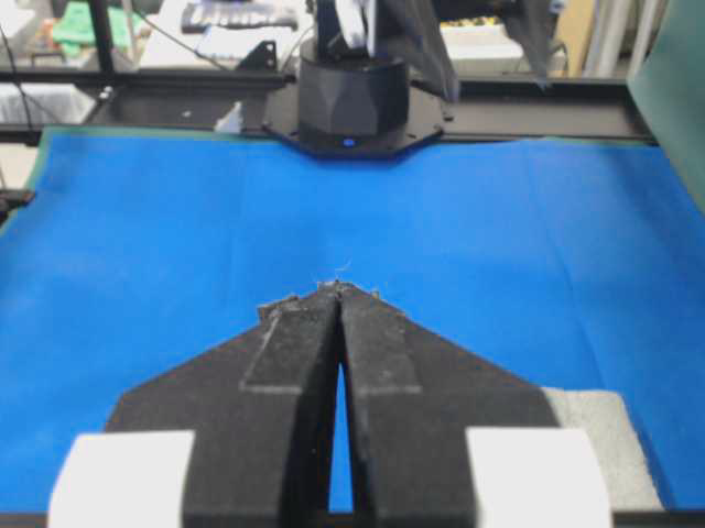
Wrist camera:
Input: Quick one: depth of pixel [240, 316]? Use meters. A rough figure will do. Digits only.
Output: 0.56
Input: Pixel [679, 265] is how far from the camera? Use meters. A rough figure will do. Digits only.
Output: 0.64
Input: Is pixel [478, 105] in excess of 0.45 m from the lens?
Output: yes
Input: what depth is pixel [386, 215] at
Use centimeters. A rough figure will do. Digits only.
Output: 68
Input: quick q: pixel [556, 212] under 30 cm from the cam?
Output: no
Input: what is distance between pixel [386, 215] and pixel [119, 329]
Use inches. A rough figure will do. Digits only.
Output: 11
